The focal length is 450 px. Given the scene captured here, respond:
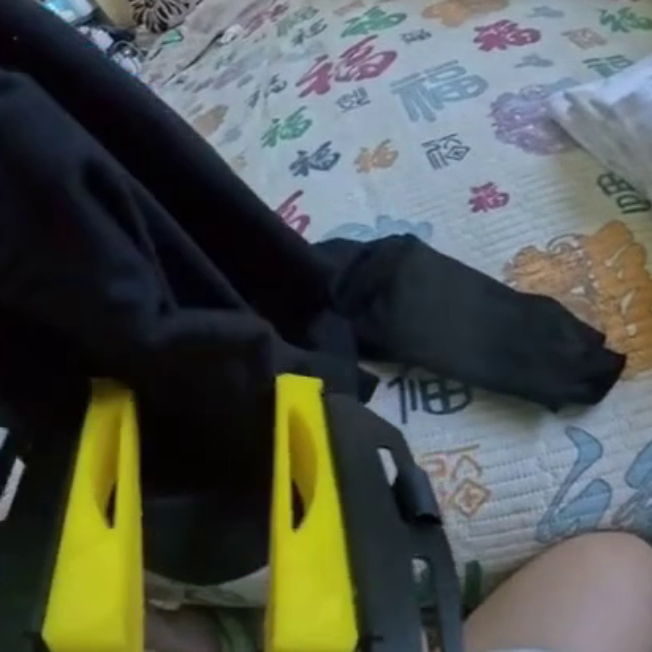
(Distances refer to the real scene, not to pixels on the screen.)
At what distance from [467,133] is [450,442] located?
383mm

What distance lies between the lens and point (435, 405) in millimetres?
365

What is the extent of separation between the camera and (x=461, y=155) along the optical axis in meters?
0.51

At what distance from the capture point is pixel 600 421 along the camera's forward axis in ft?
1.00

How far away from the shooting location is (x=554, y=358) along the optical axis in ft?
1.08

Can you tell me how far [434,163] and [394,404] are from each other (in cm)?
30.3

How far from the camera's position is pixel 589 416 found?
30.9 centimetres

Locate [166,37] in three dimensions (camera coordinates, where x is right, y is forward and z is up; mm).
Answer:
(-513, 1408, 1087)

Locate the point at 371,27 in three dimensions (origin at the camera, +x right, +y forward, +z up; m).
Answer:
(0.123, 0.826, 0.605)

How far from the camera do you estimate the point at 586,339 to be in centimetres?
33.1

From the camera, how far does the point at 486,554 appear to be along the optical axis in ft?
0.99

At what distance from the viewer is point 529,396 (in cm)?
32.9

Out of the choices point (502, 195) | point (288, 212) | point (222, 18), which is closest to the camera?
point (502, 195)

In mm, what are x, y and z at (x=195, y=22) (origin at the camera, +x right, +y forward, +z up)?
(-386, 1344, 1078)

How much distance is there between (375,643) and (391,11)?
1.07 metres

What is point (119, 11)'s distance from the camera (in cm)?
153.2

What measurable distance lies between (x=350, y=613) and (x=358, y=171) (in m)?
0.56

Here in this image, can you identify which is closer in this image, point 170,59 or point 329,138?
point 329,138

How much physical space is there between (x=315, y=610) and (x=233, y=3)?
5.452 ft

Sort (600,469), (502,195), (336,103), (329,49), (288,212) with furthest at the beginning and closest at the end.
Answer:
(329,49), (336,103), (288,212), (502,195), (600,469)

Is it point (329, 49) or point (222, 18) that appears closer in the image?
point (329, 49)

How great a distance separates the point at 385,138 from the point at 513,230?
0.24 metres
